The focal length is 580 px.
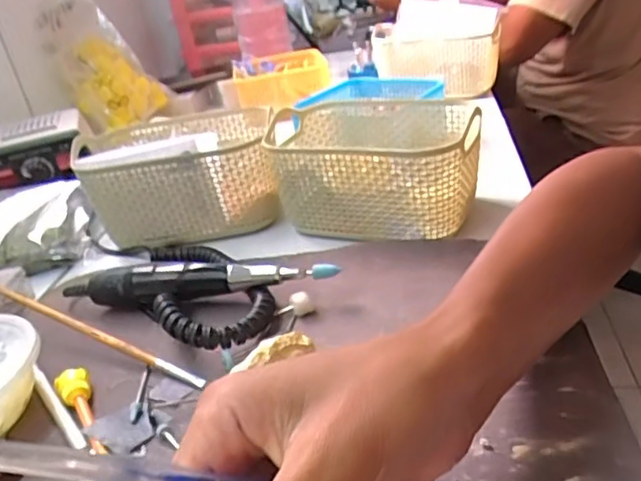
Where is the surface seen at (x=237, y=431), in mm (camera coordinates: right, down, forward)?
(-27, 63, 191)

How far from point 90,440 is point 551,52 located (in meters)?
1.113

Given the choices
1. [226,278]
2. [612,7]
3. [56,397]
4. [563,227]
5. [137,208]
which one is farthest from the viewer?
[612,7]

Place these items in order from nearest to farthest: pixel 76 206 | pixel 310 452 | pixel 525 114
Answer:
pixel 310 452
pixel 76 206
pixel 525 114

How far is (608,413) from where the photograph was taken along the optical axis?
27.6 cm

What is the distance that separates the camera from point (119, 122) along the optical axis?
84.2cm

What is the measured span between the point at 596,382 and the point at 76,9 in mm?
841

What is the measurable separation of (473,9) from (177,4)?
0.518m

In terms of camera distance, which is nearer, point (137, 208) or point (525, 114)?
point (137, 208)

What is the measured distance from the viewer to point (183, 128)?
22.43 inches

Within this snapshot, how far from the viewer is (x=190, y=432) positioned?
192 millimetres

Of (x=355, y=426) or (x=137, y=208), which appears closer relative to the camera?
(x=355, y=426)

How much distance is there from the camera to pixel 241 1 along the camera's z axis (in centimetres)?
104.6

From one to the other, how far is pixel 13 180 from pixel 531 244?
500mm

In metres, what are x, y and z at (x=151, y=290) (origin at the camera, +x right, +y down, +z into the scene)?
(-0.117, 0.035, 0.412)

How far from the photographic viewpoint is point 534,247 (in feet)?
0.910

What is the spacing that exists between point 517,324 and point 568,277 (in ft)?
0.191

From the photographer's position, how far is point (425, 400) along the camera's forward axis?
0.190 metres

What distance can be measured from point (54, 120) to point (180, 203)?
273mm

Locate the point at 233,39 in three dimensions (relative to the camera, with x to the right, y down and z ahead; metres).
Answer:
(-0.156, -0.363, 1.057)

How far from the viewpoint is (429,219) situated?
424mm

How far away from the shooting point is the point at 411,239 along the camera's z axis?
43.8cm
